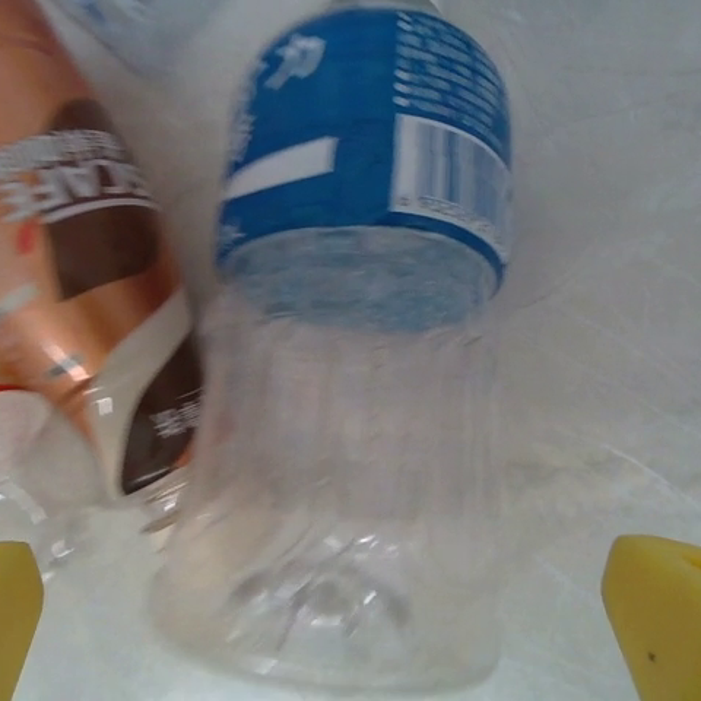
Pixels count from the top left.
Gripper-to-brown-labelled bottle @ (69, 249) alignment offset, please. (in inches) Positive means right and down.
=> -2.2, -1.4
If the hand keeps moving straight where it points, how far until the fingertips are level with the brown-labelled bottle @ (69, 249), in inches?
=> 2.2
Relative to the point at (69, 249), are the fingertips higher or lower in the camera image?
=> lower
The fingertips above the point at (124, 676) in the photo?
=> yes
